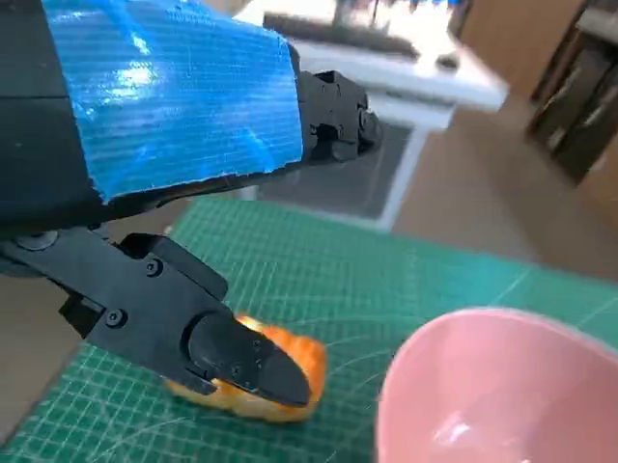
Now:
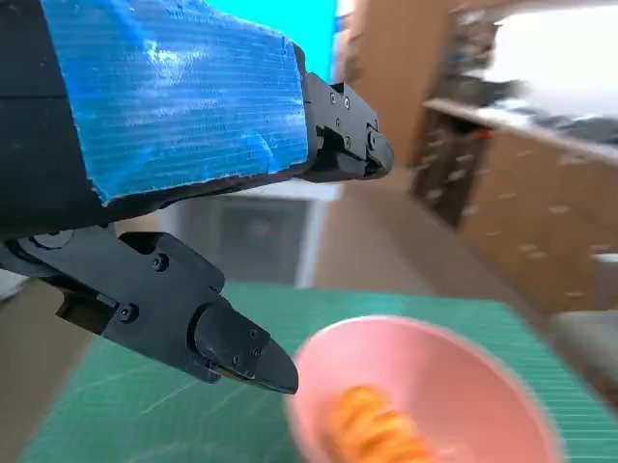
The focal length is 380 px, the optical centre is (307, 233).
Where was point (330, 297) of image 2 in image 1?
[426, 256]
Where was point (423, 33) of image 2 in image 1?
out of view
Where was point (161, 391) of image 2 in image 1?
hidden
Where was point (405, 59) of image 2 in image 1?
out of view
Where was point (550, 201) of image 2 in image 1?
out of view
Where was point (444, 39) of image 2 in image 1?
out of view
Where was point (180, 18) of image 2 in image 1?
on the gripper
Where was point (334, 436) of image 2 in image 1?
out of view
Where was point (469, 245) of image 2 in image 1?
[590, 205]
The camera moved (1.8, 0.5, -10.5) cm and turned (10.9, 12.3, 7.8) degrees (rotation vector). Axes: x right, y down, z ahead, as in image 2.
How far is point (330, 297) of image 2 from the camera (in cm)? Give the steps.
In image 1: (426, 256)
Lens distortion: small
With the camera's turn undone = (426, 256) rotated by (-10.9, -12.3, -7.8) degrees = (350, 317)
Shift in x = 350 - 330 = 20 px
Pixels from centre = 350 - 307 = 43 px
Depth = (focal length · move right - pixels from centre · move ahead) / shift = (380 · 1.8 - 43 · (-10.5)) / 20 = (684 - (-451.5)) / 20 = 1135.5 / 20 = 56.8 cm
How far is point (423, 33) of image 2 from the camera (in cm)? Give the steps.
In image 1: out of view, so can't triangulate
Depth by eye ≈ 314.2 cm
